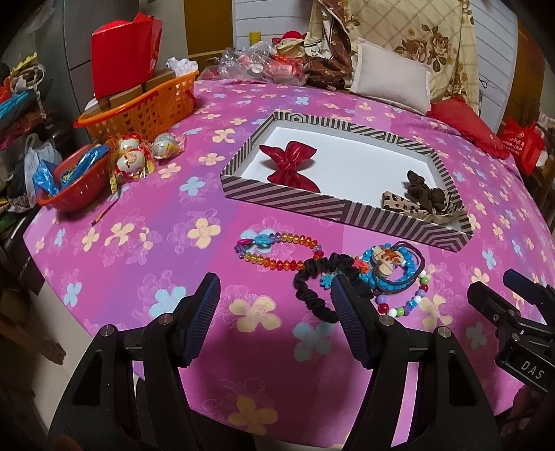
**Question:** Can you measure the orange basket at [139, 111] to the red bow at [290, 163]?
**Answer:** About 31.5cm

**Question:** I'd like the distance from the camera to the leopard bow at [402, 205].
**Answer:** About 24.0cm

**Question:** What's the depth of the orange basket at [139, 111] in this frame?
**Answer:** About 30.8cm

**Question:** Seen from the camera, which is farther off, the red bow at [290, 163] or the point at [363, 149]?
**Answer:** The point at [363, 149]

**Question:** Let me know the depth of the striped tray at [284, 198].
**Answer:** About 23.9cm

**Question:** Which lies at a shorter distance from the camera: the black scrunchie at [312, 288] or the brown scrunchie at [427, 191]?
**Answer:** The black scrunchie

